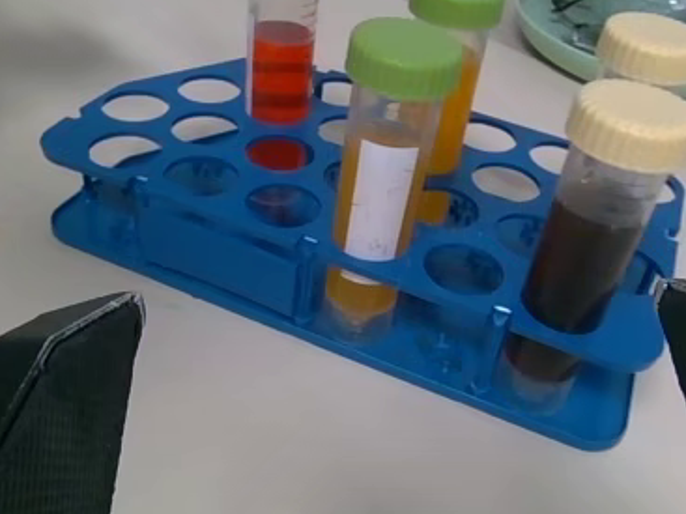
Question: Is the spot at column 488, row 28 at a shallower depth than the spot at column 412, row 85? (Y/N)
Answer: N

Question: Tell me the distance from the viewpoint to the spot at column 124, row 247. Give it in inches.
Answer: 12.0 inches

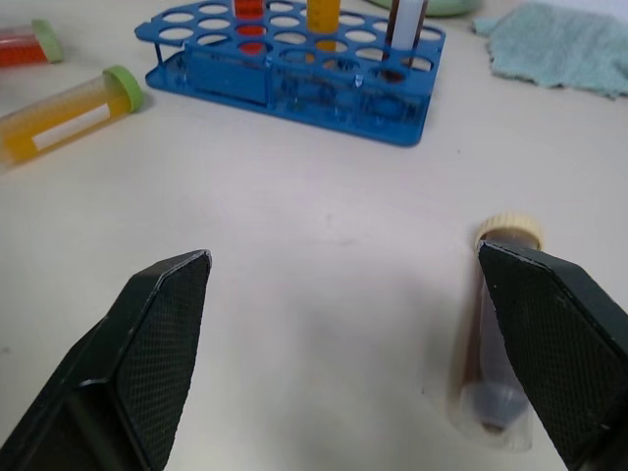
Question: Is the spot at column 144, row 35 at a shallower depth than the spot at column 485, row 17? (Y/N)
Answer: Y

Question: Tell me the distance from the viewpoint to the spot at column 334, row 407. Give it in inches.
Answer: 6.6 inches

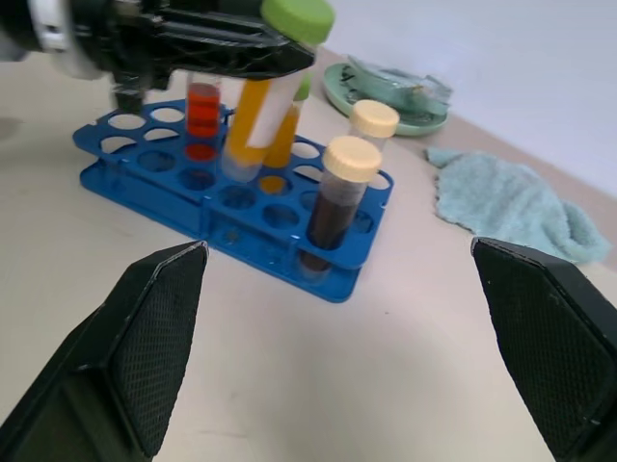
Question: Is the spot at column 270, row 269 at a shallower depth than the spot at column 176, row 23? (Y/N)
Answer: N

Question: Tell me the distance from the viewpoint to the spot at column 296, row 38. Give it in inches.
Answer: 6.8 inches

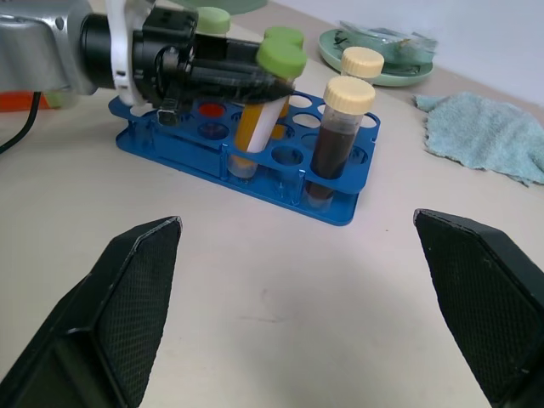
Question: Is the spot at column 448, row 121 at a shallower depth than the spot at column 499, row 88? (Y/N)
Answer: Y

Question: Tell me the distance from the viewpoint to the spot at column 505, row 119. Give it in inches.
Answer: 15.5 inches

